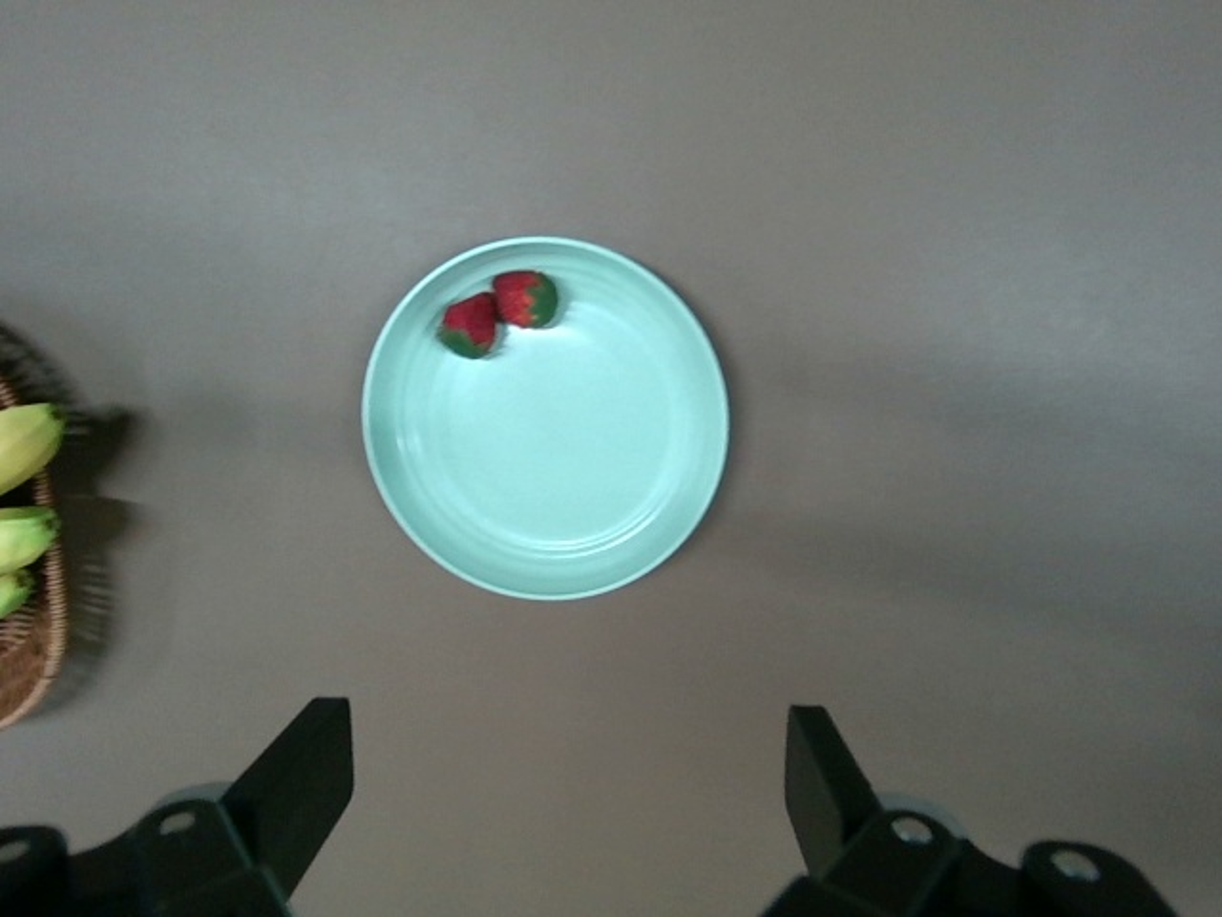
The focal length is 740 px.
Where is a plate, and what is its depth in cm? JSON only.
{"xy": [545, 574], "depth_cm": 42.9}
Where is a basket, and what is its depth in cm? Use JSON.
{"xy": [25, 660], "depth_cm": 46.7}
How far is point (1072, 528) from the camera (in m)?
0.416
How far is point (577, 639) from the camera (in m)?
0.454
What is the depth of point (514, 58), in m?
0.383
